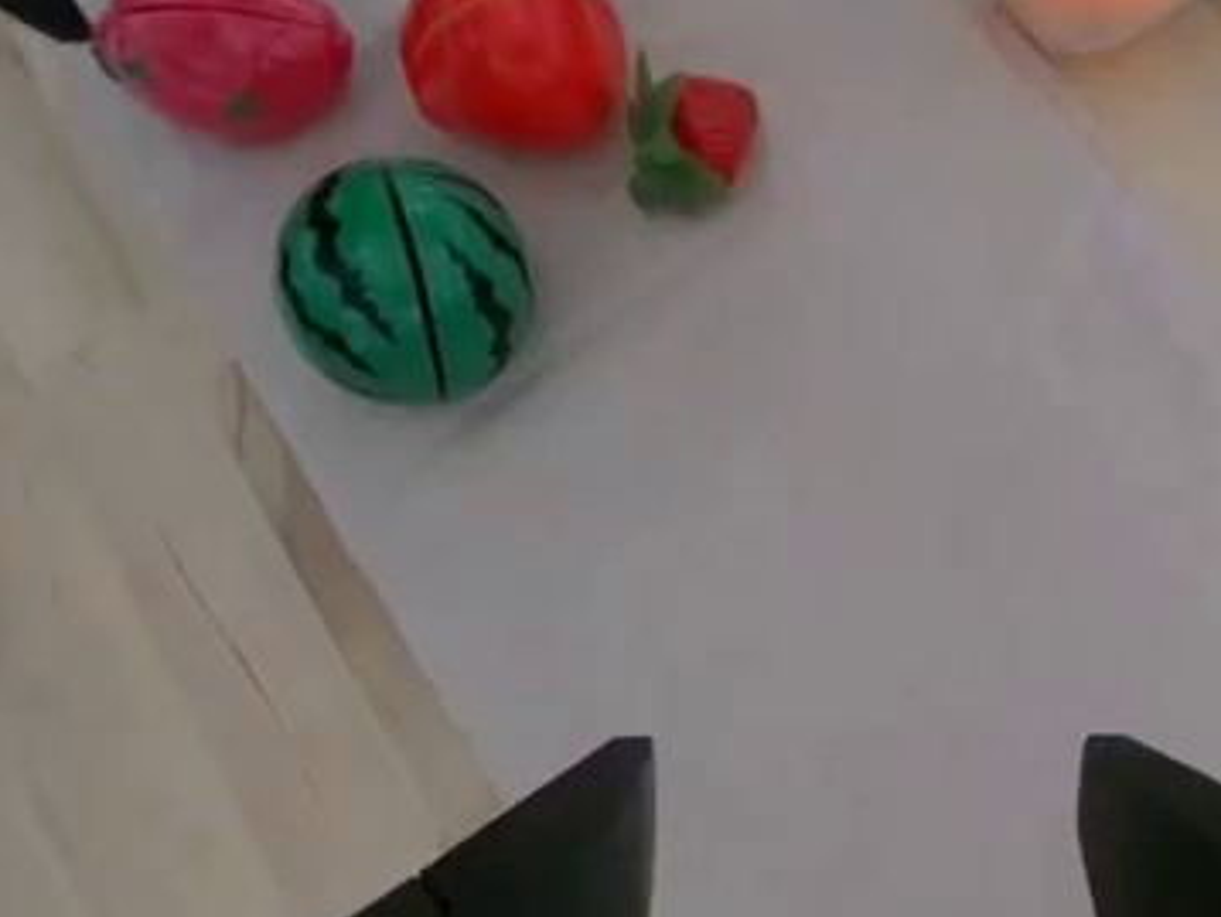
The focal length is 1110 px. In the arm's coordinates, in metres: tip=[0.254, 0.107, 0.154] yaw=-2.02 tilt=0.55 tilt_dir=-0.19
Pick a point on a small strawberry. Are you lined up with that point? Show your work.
Small strawberry: at (694, 110)
Spot straight below the gripper: (930, 778)
Error right in the image ≈ -0.056 m
Error up in the image ≈ 0.172 m
Image right, in the arm's axes = (cos(yaw), sin(yaw)) = (cos(-2.02), sin(-2.02)) = (-0.434, -0.901)
Image up, in the arm's axes = (-sin(yaw), cos(yaw)) = (0.901, -0.434)
Move = error right × image right + error up × image up = -0.056 × (-0.434, -0.901) + 0.172 × (0.901, -0.434) = (0.179, -0.024) m
Goal = tip + move = (0.254, 0.107) + (0.179, -0.024) = (0.433, 0.083) m
Length of the move = √(0.179² + (-0.024)²) = 0.181 m
Lined up (within 0.02 m)? 0.181 ≥ 0.02, so no
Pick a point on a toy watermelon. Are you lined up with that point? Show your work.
Toy watermelon: at (404, 271)
Spot straight below the gripper: (930, 778)
Error right in the image ≈ -0.118 m
Error up in the image ≈ 0.118 m
Image right, in the arm's axes = (cos(yaw), sin(yaw)) = (cos(-2.02), sin(-2.02)) = (-0.434, -0.901)
Image up, in the arm's axes = (-sin(yaw), cos(yaw)) = (0.901, -0.434)
Move = error right × image right + error up × image up = -0.118 × (-0.434, -0.901) + 0.118 × (0.901, -0.434) = (0.158, 0.055) m
Goal = tip + move = (0.254, 0.107) + (0.158, 0.055) = (0.412, 0.162) m
Length of the move = √(0.158² + 0.055²) = 0.167 m
Lined up (within 0.02 m)? 0.167 ≥ 0.02, so no
